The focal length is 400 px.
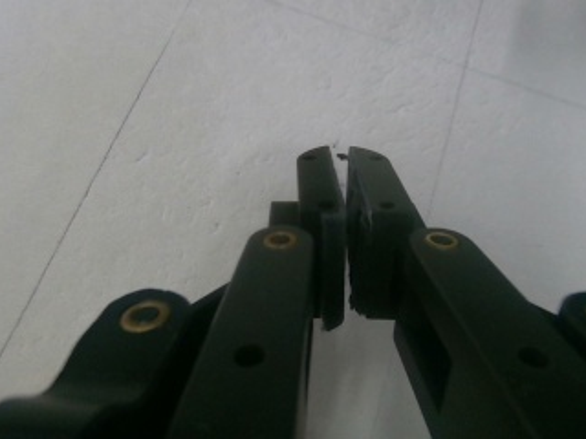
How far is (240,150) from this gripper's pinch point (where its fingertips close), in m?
0.031

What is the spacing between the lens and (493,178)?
11.8cm

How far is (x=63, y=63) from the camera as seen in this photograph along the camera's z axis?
123 mm

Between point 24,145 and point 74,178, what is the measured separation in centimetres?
1.8

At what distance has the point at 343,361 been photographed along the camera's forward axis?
10.1 centimetres

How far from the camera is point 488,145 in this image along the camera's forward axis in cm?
12.1

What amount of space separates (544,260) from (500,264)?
1.4 centimetres

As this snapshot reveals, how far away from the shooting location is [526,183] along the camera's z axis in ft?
0.386

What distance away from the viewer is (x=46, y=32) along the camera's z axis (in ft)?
0.414

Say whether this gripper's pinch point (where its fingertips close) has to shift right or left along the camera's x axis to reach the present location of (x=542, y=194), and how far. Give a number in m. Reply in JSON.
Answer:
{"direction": "right", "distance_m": 0.066}

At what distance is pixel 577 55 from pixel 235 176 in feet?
0.411

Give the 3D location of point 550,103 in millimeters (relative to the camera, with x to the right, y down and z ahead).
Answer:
(85, -38, 127)

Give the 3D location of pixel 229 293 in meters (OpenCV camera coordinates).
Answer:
(-0.010, 0.012, 0.066)

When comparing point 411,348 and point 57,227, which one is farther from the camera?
point 57,227

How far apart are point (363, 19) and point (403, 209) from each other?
0.083 meters

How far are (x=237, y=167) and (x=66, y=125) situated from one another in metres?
0.051

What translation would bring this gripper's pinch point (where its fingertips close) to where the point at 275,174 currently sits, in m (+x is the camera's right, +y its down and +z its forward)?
(-0.015, -0.008, 0.008)

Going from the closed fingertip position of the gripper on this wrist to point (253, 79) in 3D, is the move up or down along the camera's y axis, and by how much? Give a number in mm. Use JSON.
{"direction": "up", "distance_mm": 39}

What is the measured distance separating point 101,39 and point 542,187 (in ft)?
0.472

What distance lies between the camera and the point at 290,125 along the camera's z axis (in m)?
0.120

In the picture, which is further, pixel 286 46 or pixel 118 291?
pixel 286 46

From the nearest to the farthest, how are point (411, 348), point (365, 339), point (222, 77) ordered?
point (411, 348) → point (365, 339) → point (222, 77)

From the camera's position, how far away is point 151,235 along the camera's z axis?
4.28 inches

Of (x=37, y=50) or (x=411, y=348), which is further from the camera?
(x=37, y=50)

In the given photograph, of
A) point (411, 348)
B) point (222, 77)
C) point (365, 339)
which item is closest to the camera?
point (411, 348)

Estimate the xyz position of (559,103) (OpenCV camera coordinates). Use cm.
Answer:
(8.8, -3.9, 12.7)

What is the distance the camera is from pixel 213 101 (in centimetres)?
12.1
